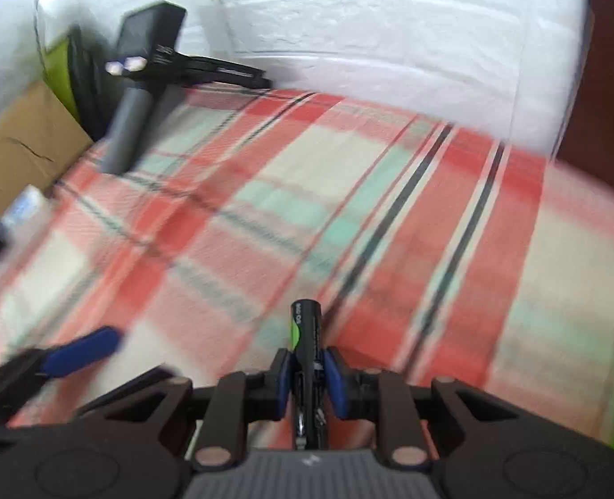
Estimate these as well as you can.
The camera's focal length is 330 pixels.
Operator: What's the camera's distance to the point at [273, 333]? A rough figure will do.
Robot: roughly 17 centimeters
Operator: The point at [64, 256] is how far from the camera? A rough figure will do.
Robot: roughly 25 centimeters
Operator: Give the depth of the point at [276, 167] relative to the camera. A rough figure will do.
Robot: roughly 25 centimeters
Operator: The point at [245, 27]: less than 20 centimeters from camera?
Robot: nope
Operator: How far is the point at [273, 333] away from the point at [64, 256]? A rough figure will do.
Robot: roughly 23 centimeters
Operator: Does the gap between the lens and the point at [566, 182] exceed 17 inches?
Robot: nope
